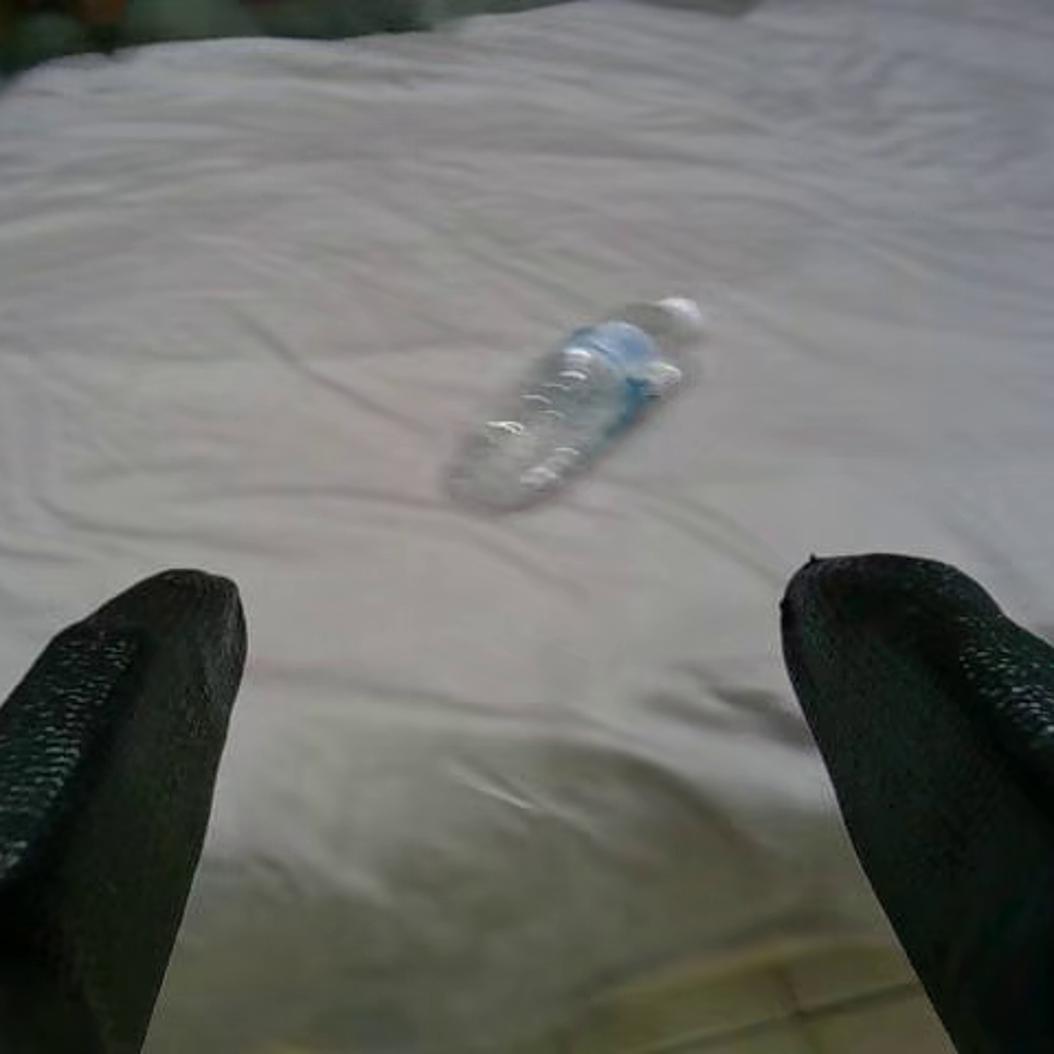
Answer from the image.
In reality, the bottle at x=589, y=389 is 6.0 centimetres wide.
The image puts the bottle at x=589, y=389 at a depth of 48.3 centimetres.
